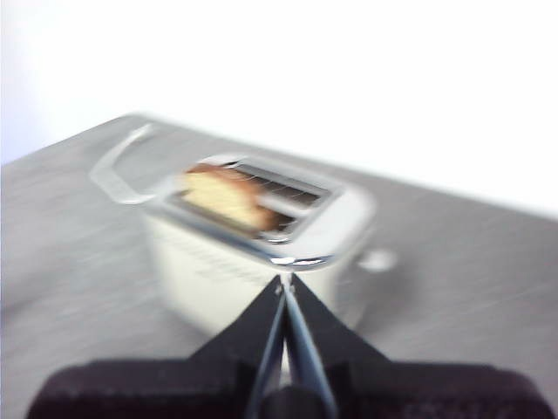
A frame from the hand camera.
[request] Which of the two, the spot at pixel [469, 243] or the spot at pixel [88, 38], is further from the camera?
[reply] That would be the spot at pixel [88, 38].
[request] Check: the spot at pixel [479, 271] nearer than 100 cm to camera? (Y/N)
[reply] Y
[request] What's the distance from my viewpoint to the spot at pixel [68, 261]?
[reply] Estimated at 64.0 cm.
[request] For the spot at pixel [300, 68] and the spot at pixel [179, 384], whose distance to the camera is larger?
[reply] It would be the spot at pixel [300, 68].
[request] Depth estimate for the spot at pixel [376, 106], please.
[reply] Its depth is about 76.3 cm.
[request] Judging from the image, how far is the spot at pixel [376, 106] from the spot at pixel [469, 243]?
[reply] That's roughly 30.8 cm.
